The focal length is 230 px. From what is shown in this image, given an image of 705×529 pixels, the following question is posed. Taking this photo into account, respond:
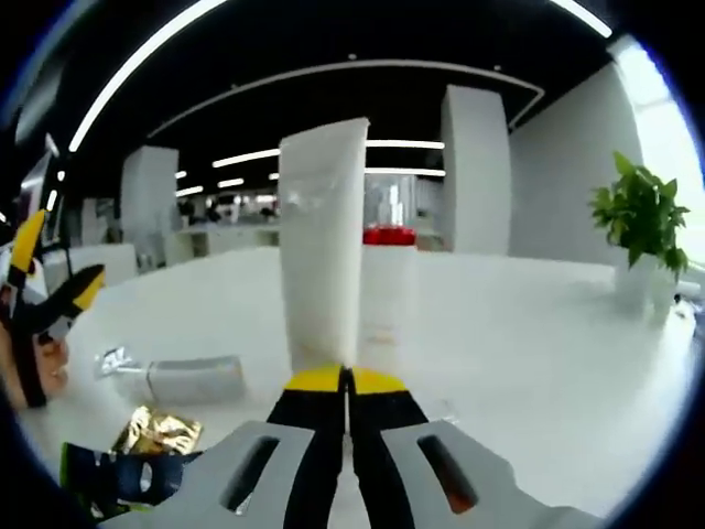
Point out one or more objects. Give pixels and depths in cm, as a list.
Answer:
- white tube [322,241]: 11.5 cm
- table [529,331]: 25.3 cm

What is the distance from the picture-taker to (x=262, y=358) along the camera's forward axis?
0.719 feet

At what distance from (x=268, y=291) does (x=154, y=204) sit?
398.3cm

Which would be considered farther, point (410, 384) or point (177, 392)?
point (410, 384)

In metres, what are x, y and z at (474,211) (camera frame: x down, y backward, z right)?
(-0.605, -2.316, 1.404)

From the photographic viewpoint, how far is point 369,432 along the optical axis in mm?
61

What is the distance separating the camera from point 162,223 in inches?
115.06

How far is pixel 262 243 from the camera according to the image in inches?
104.87

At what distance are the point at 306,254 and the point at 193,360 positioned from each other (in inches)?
5.43

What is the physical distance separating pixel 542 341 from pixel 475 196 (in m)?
2.532

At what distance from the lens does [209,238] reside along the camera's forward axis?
263.0 cm

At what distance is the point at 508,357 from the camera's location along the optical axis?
203 millimetres

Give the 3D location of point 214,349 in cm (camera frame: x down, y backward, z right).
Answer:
(9.7, -22.2, -15.4)

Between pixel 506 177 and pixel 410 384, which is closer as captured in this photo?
pixel 410 384

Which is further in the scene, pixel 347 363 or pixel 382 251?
pixel 382 251

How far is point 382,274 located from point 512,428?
0.158m

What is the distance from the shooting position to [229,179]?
3.917 metres

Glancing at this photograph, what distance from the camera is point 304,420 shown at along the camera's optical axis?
0.065 metres
